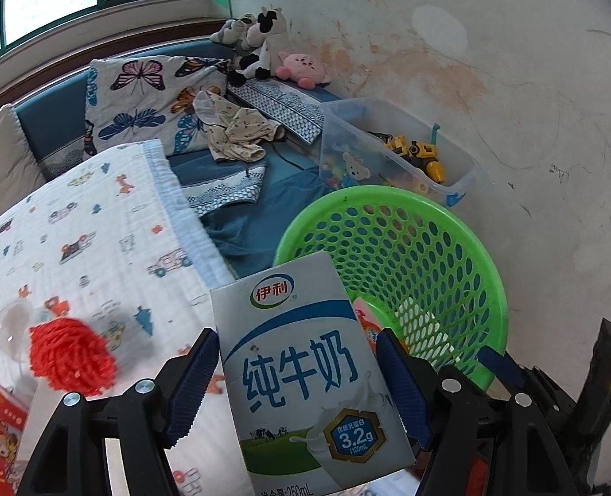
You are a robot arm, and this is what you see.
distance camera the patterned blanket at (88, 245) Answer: Approx. 0.254m
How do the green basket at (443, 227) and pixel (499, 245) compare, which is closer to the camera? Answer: The green basket at (443, 227)
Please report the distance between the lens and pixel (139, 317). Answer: Approx. 0.219m
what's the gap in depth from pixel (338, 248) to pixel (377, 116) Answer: Approx. 0.490m
